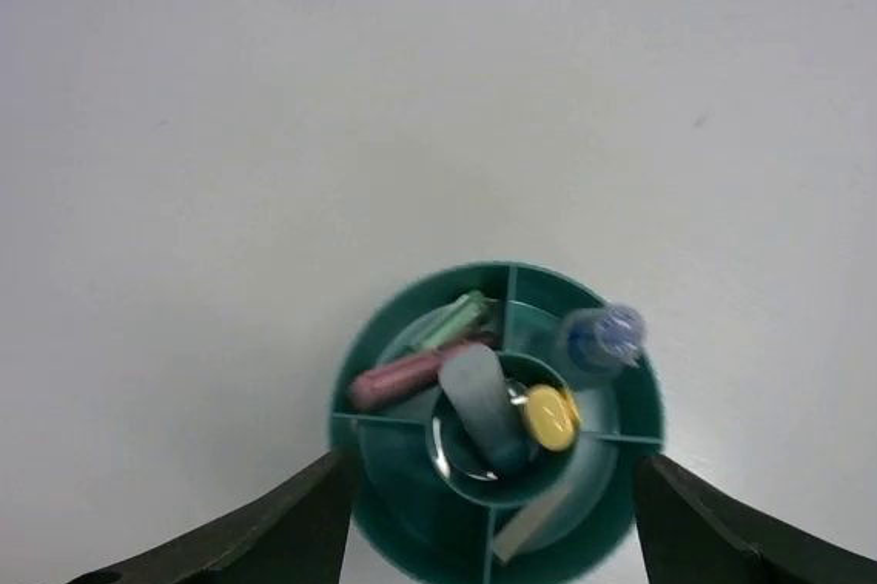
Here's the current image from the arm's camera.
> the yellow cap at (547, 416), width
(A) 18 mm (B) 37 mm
A
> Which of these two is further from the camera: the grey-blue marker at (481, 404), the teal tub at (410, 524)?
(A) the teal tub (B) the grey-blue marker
A
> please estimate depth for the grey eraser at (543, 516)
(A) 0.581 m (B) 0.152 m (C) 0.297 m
C
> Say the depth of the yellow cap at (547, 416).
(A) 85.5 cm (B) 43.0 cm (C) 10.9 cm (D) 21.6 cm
D
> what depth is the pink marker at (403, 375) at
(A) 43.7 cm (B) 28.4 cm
B
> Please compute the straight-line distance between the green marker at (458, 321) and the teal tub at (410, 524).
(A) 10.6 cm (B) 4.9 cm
A
